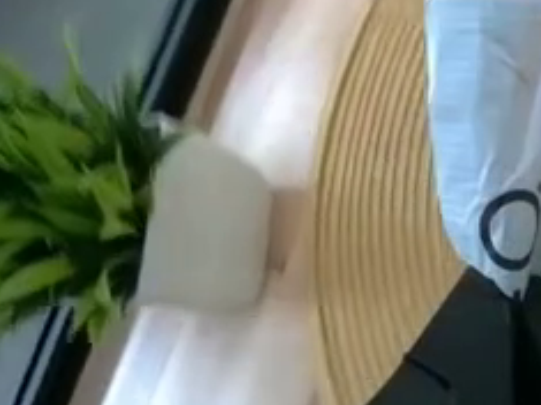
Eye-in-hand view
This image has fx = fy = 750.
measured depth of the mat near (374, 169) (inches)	12
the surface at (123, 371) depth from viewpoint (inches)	15
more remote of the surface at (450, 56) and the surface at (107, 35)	surface at (107, 35)
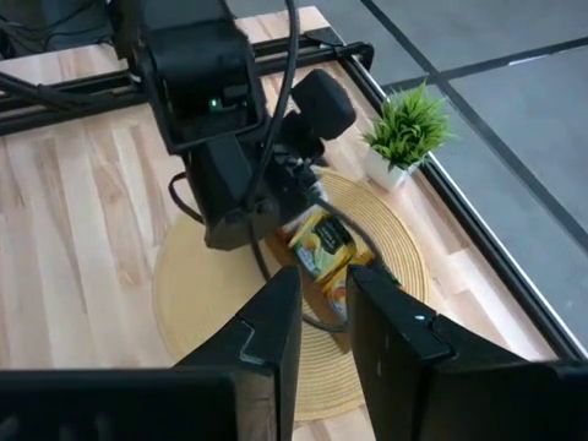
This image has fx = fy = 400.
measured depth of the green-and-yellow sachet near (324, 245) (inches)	19
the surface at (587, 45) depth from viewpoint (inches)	96
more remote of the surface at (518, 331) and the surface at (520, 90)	surface at (520, 90)
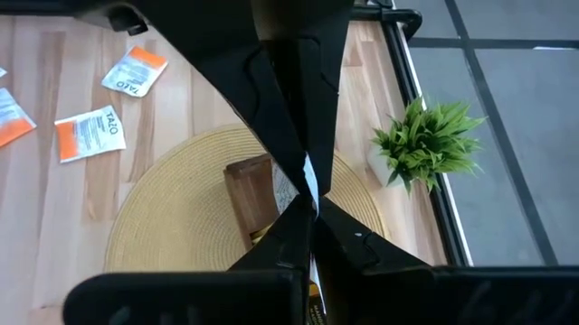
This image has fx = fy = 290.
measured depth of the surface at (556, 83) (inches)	70
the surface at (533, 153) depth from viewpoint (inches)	63
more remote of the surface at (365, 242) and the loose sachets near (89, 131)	loose sachets near (89, 131)
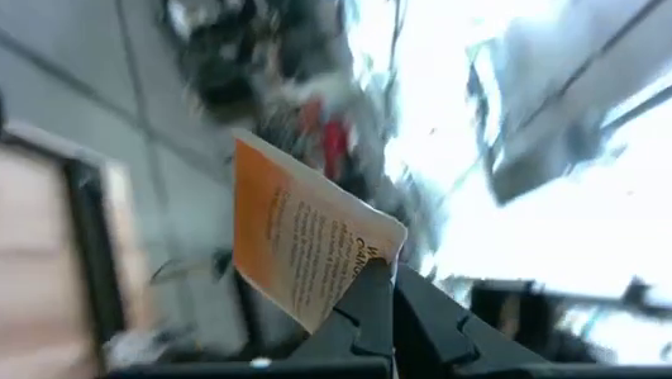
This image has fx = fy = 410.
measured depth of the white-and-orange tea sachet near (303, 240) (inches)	5
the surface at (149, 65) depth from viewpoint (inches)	136
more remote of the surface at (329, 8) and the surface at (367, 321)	surface at (329, 8)
